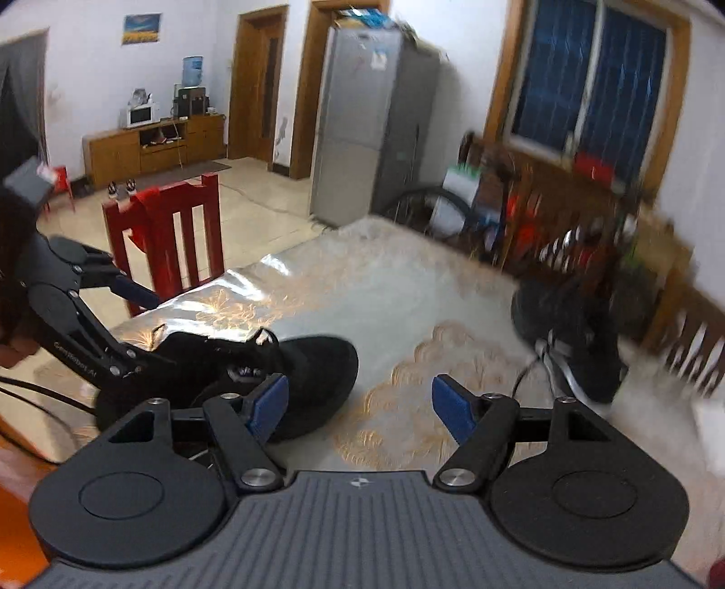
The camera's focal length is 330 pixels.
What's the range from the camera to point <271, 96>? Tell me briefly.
10.3 ft or so.
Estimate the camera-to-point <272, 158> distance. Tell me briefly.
Its depth is about 11.0 ft.
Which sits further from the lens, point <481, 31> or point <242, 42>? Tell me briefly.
point <242, 42>
